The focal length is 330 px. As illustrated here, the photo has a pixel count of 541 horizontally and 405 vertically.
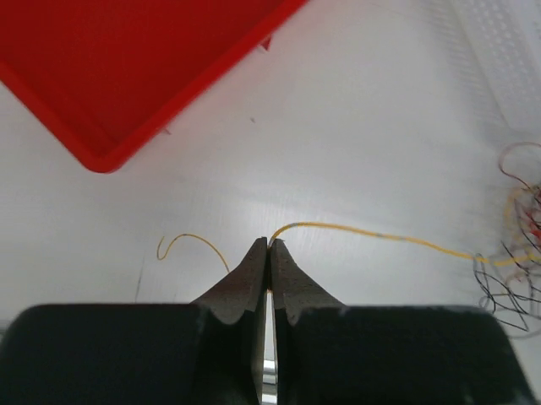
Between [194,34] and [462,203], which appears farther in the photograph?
[462,203]

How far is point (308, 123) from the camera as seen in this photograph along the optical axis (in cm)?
39.1

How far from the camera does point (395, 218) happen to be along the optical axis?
405 mm

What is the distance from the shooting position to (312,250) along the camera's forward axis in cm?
39.6

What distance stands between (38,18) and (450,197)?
0.521 metres

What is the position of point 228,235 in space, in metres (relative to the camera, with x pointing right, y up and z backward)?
(-0.039, -0.028, -0.386)

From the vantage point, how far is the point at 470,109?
1.351 ft

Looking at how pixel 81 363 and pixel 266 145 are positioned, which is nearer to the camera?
pixel 81 363

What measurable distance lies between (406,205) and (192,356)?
41.9 centimetres

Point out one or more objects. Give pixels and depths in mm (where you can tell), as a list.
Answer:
- desk (338, 126): 395 mm
- yellow cable (372, 234)

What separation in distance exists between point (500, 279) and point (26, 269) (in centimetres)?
57.7

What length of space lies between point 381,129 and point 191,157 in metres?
0.232

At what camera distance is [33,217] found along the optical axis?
36.8cm

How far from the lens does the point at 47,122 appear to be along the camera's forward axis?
293 millimetres

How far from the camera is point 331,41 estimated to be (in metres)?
0.391

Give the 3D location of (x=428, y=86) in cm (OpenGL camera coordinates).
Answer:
(20.9, 15.7, -40.5)

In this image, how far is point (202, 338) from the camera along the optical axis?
0.109ft
